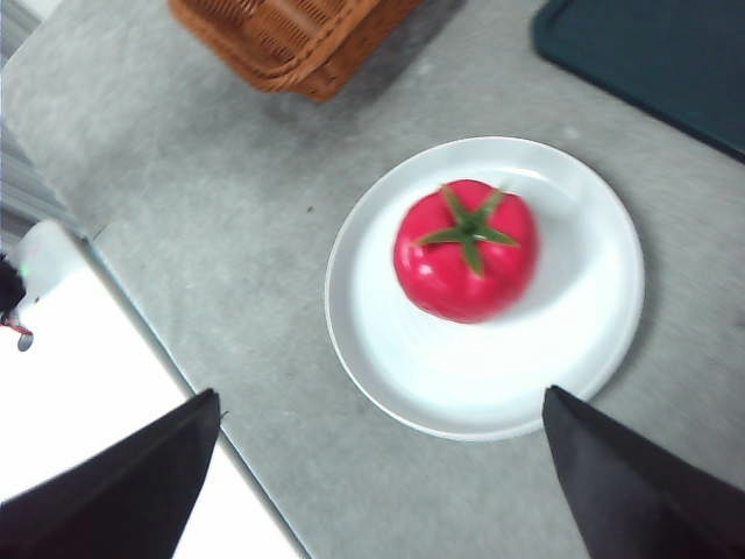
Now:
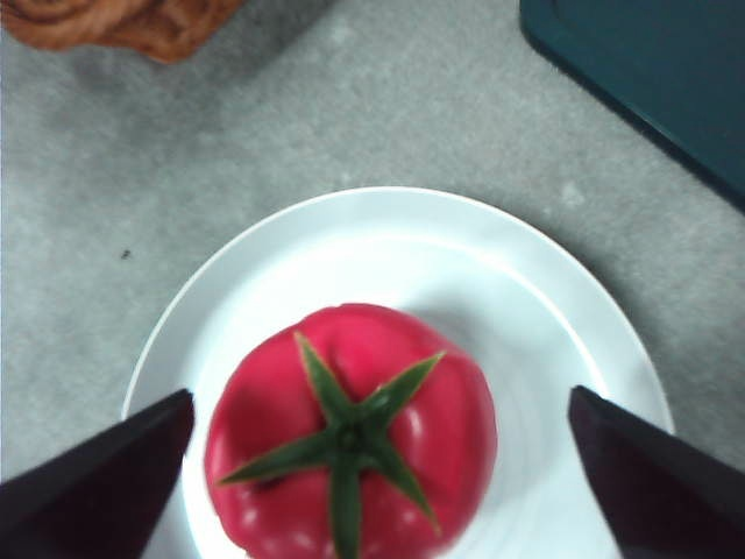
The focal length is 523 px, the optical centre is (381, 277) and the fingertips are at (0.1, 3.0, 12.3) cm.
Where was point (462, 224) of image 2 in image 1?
[509, 153]
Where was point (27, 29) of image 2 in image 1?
[263, 82]
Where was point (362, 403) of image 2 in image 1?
[469, 210]
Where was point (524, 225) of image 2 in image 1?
[547, 147]
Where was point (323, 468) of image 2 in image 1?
[457, 242]
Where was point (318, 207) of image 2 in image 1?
[426, 156]
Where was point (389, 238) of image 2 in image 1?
[467, 170]
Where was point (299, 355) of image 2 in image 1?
[441, 195]
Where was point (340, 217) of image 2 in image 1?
[440, 160]
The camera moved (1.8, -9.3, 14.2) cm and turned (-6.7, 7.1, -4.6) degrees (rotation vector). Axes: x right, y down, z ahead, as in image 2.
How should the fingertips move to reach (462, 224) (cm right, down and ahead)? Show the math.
Match in image 1: (509, 153)
Lens distortion: small
With the camera's turn undone = (509, 153) rotated by (6.7, -7.1, 4.6) degrees = (457, 98)
Parallax in y = 98 - 224 = -126 px
Pixels from centre = 98 - 277 = -179 px
Depth = (focal length * move down - pixels from centre * move ahead) / parallax = (523 * (-9.3) - (-179) * 14.2) / (-126) = (-4863.9 - (-2541.8)) / (-126) = -2322.1 / (-126) = 18.4 cm
Right of the camera = (x - centre x) * depth / focal length = (462 - 381) * 18.4 / 523 = 2.8 cm
Down from the camera = (y - centre y) * depth / focal length = (224 - 277) * 18.4 / 523 = -1.9 cm
Offset = (right, down, depth) - fingertips = (2.8, -1.9, 18.4) - (0.1, 3.0, 12.3) = (2.7, -4.9, 6.1) cm
Would closing now pinch that exact spot? no
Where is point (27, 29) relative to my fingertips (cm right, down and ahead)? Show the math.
Match in image 1: (263, 82)
Lens distortion: small
With the camera's turn undone = (263, 82) rotated by (6.7, -7.1, 4.6) degrees = (204, -13)
Parallax in x = 204 - 27 = 177 px
Pixels from centre = 204 - 381 = -177 px
Depth = (focal length * move right - pixels from centre * move ahead) / parallax = (523 * 1.8 - (-177) * 14.2) / 177 = (941.4 - (-2513.4)) / 177 = 3454.8 / 177 = 19.5 cm
Right of the camera = (x - centre x) * depth / focal length = (27 - 381) * 19.5 / 523 = -13.2 cm
Down from the camera = (y - centre y) * depth / focal length = (29 - 277) * 19.5 / 523 = -9.2 cm
Offset = (right, down, depth) - fingertips = (-13.2, -9.2, 19.5) - (0.1, 3.0, 12.3) = (-13.3, -12.2, 7.2) cm
Would closing now pinch that exact spot? no
